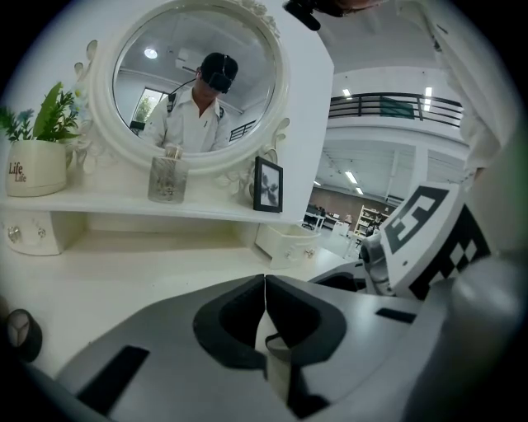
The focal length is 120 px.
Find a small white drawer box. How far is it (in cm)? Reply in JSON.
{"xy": [289, 245], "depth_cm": 24.1}
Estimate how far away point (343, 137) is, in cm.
203.0
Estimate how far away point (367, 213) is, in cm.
441.9
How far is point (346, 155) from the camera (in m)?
2.858
